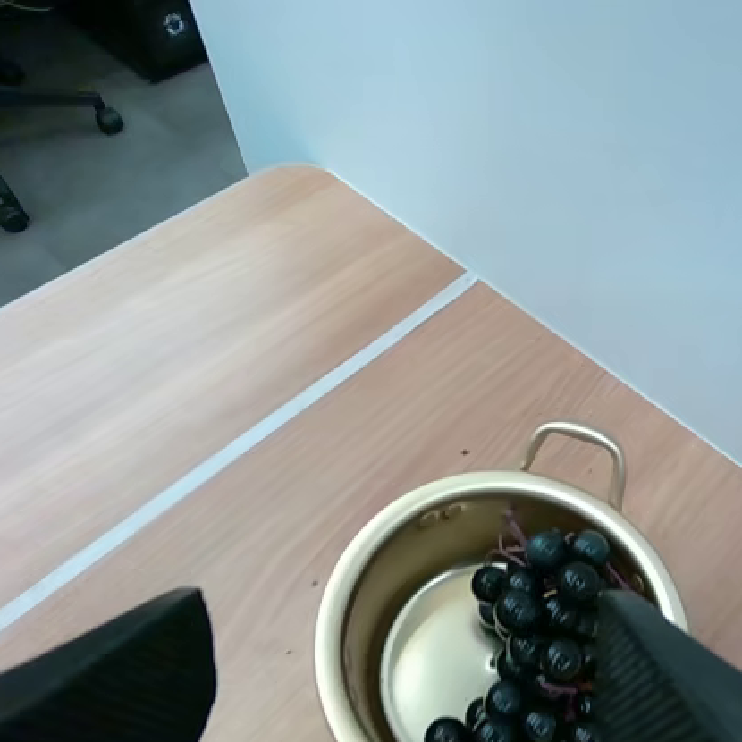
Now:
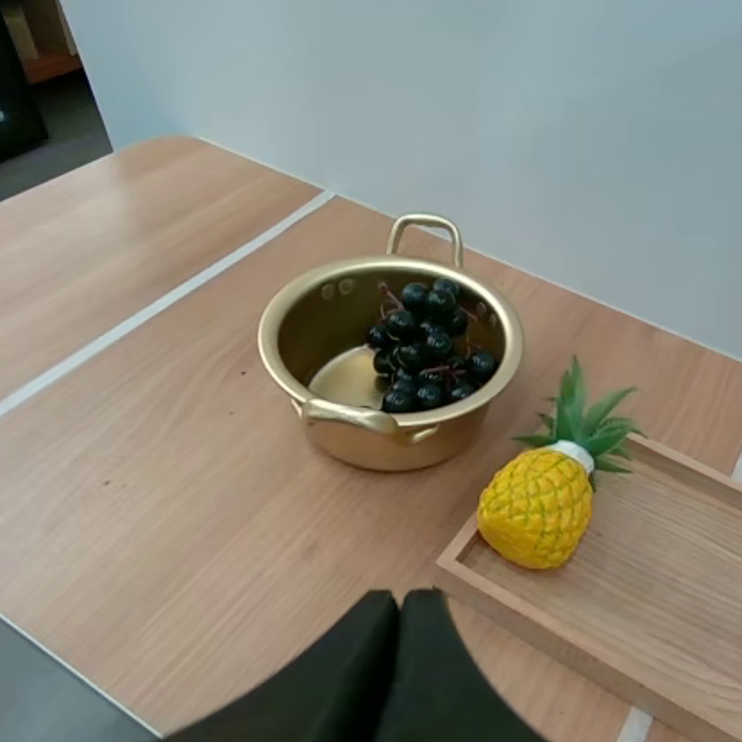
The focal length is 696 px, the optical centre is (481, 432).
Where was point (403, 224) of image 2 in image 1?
[545, 432]
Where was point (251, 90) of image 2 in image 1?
[387, 135]
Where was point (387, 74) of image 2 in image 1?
[561, 166]
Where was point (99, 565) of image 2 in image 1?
out of view
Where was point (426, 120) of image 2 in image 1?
[608, 236]
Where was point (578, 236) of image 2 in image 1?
out of view
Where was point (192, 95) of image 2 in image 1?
[321, 121]
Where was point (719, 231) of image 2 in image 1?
out of view
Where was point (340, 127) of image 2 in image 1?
[492, 208]
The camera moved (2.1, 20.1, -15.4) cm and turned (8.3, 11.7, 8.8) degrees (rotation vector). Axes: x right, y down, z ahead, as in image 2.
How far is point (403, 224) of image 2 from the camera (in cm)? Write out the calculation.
In image 1: (545, 432)
Lens distortion: small
With the camera's turn undone = (545, 432) rotated by (-8.3, -11.7, -8.8) degrees = (410, 535)
Disparity in y = 535 − 224 = 311 px
Pixels from centre = 535 − 432 = 103 px
Depth = (focal length × move down − pixels from centre × move ahead) ÷ disparity = (696 × 20.1 − 103 × (-15.4)) ÷ 311 = (13989.6 − (-1586.2)) ÷ 311 = 15575.8 ÷ 311 = 50.1 cm
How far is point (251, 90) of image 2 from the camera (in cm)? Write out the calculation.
In image 1: (387, 135)
Lens distortion: small
With the camera's turn undone = (387, 135) rotated by (-8.3, -11.7, -8.8) degrees = (207, 264)
Disparity in y = 264 − 90 = 174 px
Pixels from centre = 264 − 432 = -168 px
Depth = (focal length × move down − pixels from centre × move ahead) ÷ disparity = (696 × 20.1 − (-168) × (-15.4)) ÷ 174 = (13989.6 − 2587.2) ÷ 174 = 11402.4 ÷ 174 = 65.5 cm
